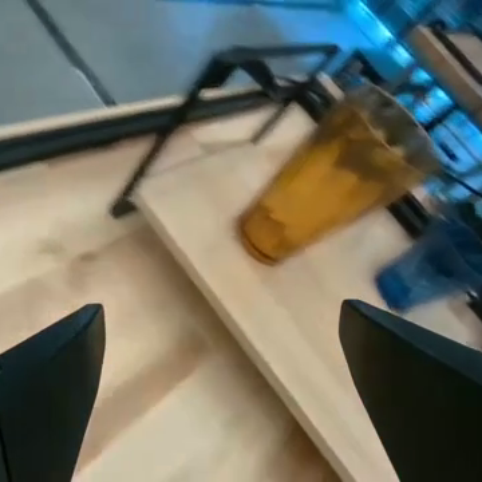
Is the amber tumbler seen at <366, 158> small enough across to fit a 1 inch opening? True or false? false
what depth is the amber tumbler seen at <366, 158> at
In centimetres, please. 29.7 centimetres
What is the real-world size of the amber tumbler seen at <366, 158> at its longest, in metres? 0.171 metres
